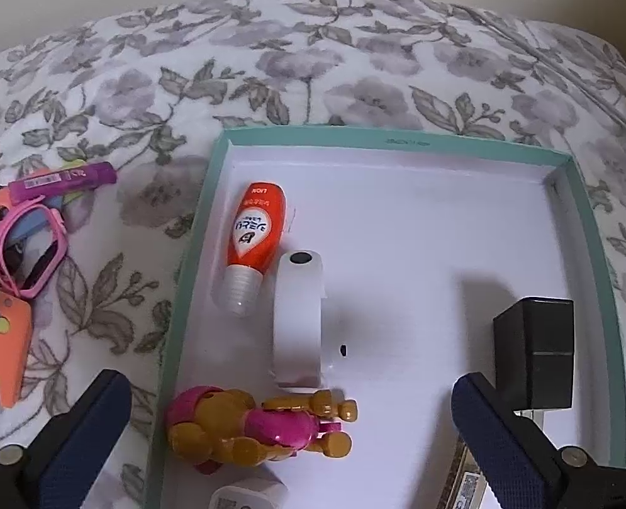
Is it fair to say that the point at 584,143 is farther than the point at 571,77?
No

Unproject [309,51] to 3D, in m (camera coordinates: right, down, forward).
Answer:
(-0.001, -0.180, 0.310)

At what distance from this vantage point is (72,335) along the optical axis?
0.660 ft

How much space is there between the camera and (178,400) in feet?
0.506

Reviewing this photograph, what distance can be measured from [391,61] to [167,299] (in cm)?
26.1

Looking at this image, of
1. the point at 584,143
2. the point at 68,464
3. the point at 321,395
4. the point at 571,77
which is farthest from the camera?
the point at 571,77

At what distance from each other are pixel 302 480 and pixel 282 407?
51 mm

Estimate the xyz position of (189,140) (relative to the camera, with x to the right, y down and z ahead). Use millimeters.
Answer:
(-90, -84, 267)

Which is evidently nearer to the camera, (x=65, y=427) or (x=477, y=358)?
(x=65, y=427)

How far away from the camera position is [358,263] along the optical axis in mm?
214

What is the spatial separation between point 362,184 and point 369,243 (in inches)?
1.63

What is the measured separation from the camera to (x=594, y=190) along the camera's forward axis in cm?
23.9

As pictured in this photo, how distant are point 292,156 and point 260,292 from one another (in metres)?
0.092

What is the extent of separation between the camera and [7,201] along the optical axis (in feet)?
0.665

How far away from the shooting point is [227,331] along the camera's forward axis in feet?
0.652

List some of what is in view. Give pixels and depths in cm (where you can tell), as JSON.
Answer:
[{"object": "orange bottle", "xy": [253, 231], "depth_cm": 20.3}, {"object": "teal-rimmed box", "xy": [180, 294], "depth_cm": 18.1}, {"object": "black cube", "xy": [536, 352], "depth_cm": 14.7}, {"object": "white band", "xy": [296, 313]}]

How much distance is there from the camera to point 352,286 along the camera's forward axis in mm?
208

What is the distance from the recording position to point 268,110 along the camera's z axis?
0.277 metres
